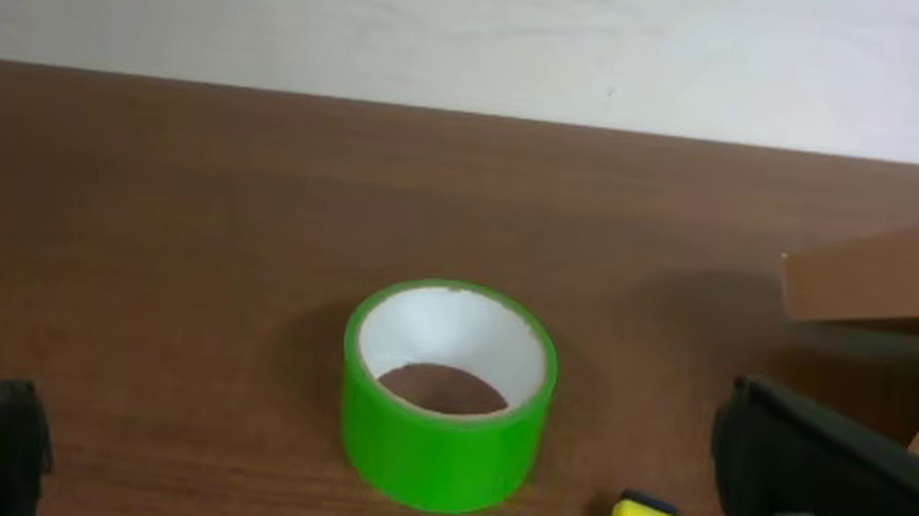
Give the fingertip-relative position of the green roll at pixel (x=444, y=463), gripper frame.
A: left by 2 cm; down by 14 cm; forward by 12 cm
B: left by 2 cm; up by 14 cm; forward by 12 cm
C: right by 2 cm; down by 14 cm; forward by 12 cm
D: right by 2 cm; up by 14 cm; forward by 12 cm
Answer:
C: right by 2 cm; down by 14 cm; forward by 12 cm
Measure how far the box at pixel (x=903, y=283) is from the gripper's fingertips.
A: 66 cm
B: 14 cm
C: 7 cm
D: 31 cm
Answer:
D: 31 cm
